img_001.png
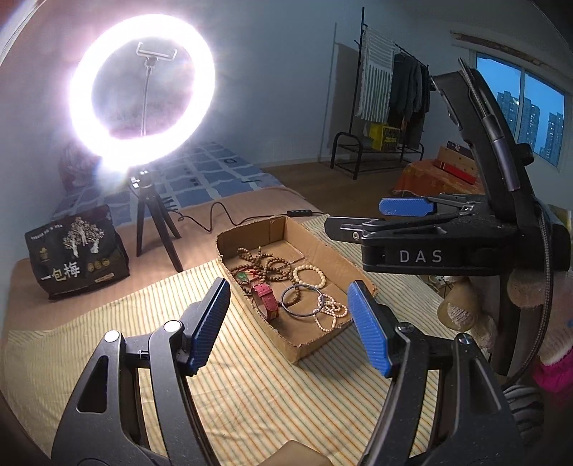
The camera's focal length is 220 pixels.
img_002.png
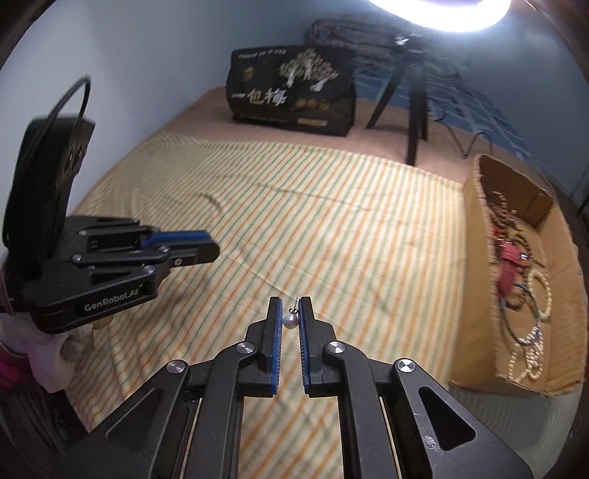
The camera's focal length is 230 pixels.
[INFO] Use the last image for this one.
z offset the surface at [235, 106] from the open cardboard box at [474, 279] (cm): 22.5
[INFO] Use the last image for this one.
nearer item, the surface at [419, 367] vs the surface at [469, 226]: surface at [419, 367]
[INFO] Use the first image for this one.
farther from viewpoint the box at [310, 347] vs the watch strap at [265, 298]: watch strap
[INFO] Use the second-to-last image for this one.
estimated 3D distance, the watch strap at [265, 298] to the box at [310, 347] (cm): 9.2
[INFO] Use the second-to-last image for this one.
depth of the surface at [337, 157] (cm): 231.7
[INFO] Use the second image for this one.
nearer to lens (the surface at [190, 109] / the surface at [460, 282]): surface at [460, 282]
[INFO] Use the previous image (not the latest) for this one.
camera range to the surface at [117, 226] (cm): 50.0
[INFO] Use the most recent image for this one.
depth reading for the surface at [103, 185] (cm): 32.7
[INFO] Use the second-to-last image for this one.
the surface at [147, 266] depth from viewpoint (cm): 39.4
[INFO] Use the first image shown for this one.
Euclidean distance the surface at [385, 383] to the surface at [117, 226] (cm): 72.1
